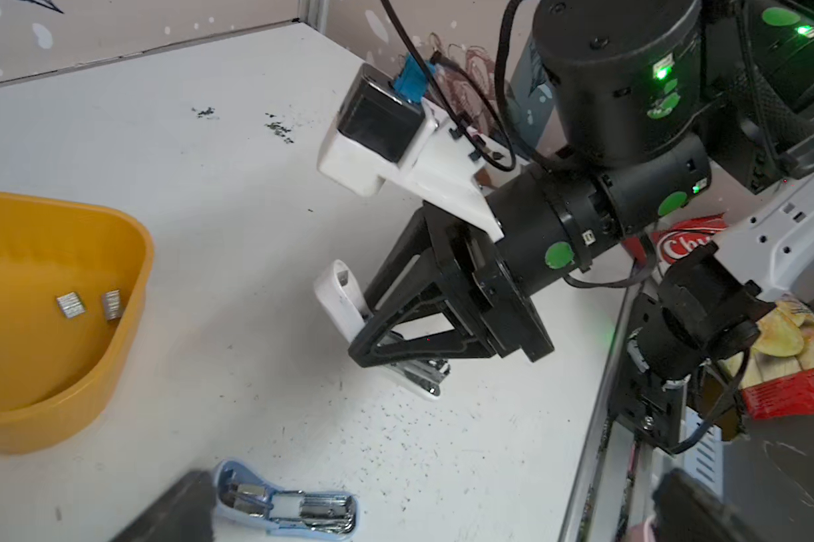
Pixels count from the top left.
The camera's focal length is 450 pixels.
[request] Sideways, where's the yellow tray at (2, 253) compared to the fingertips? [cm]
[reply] From here, 33.3 cm left.
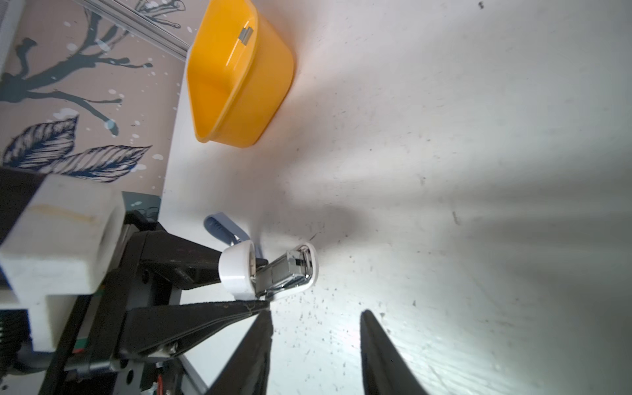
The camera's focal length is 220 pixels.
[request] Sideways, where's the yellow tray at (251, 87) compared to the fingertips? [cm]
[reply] From here, 6.7 cm left.
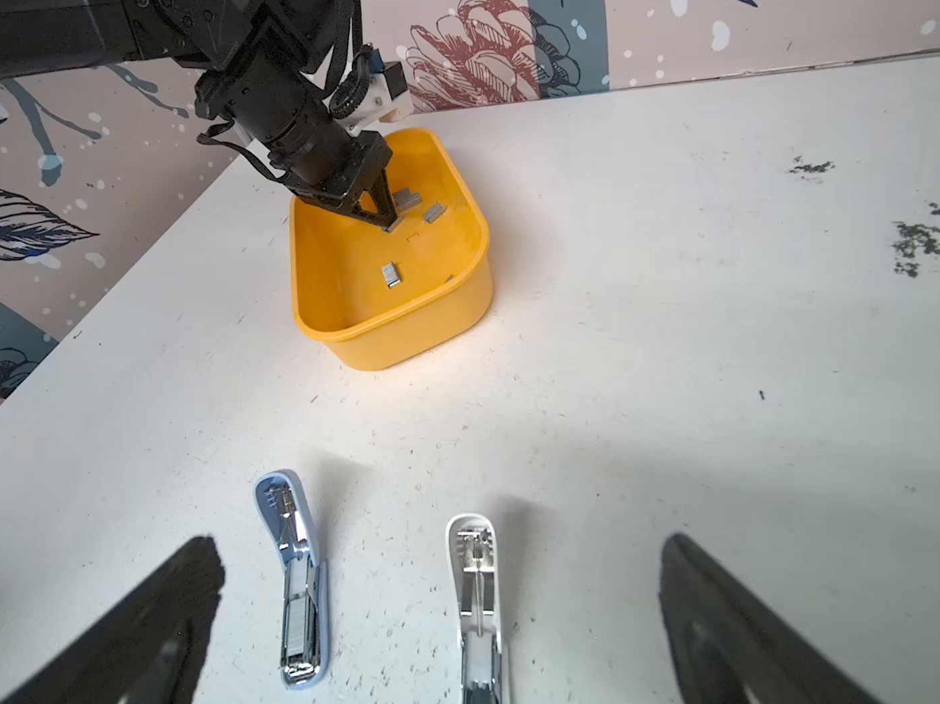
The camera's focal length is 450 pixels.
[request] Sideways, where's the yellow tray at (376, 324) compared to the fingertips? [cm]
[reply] From here, 4.0 cm left.
